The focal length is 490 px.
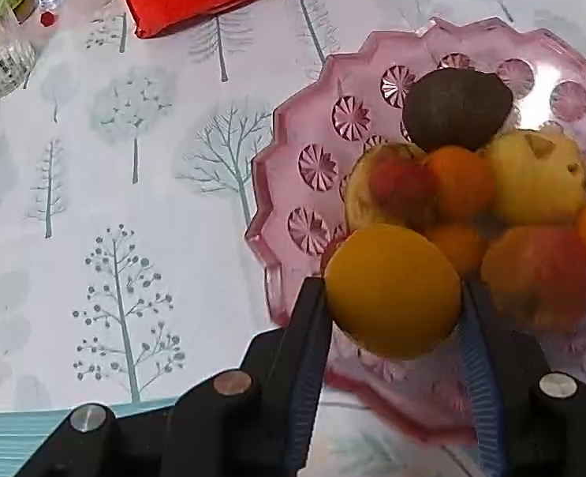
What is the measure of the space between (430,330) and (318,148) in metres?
0.201

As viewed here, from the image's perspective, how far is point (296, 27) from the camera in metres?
0.409

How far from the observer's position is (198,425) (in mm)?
76

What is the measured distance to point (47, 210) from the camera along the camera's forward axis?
0.360 metres

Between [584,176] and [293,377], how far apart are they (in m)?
0.237

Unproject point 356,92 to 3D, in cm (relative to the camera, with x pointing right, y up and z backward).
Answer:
(4.0, 9.4, -30.3)

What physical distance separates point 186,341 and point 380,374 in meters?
0.135

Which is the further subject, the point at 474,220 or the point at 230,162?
the point at 230,162

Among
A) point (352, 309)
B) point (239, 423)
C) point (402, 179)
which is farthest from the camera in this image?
point (402, 179)

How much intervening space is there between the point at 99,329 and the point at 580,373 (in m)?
0.296

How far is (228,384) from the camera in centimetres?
8.6

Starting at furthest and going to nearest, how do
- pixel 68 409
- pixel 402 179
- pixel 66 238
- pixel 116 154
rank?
1. pixel 116 154
2. pixel 66 238
3. pixel 68 409
4. pixel 402 179

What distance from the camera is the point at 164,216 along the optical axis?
34.2 centimetres

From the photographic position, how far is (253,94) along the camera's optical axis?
14.97 inches

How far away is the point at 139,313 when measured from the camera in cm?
31.5

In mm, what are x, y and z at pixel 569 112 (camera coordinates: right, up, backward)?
(191, 85, -289)

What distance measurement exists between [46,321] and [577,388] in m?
0.341

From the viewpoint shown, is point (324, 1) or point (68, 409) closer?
point (68, 409)

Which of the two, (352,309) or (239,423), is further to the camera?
(352,309)

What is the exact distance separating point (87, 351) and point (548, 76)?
37.2 cm

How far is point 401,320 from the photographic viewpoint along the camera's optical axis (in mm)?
106

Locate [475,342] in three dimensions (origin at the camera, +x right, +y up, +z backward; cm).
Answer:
(3.8, -2.3, -9.8)

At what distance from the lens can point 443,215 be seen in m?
0.260
